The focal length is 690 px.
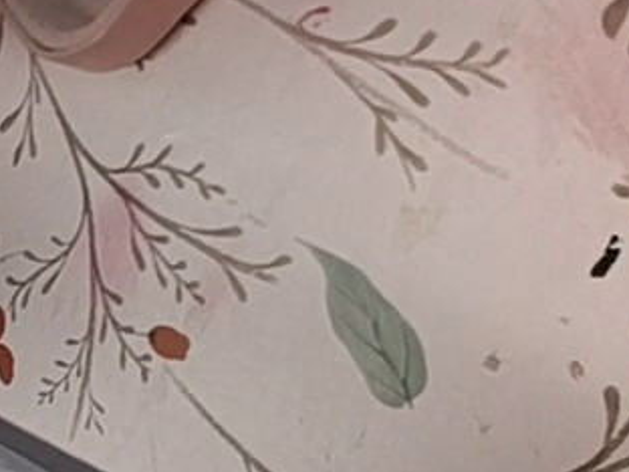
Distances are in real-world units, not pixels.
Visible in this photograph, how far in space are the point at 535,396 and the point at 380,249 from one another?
0.030m

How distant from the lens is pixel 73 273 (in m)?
0.121

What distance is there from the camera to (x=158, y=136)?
0.375ft

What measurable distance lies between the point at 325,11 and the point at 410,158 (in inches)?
1.08

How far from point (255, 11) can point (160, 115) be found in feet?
0.078

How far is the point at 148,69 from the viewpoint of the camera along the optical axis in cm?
11.6

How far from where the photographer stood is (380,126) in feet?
0.322

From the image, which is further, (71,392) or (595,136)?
(71,392)

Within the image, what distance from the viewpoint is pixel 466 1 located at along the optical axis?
0.309ft

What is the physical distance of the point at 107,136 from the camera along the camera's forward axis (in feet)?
0.391

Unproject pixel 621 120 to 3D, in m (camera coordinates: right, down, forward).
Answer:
(0.040, -0.016, 0.084)

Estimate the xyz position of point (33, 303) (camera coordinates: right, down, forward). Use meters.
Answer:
(-0.054, 0.012, 0.125)

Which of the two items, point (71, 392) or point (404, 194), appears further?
point (71, 392)

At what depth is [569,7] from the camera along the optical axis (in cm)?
8.8

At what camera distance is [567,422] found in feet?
0.277

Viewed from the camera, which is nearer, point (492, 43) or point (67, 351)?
point (492, 43)

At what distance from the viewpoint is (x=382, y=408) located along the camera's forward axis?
0.095 meters

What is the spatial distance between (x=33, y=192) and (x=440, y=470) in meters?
0.091

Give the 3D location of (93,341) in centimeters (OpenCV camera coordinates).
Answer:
(-3.9, 1.8, 11.8)

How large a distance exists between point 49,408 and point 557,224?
96 mm
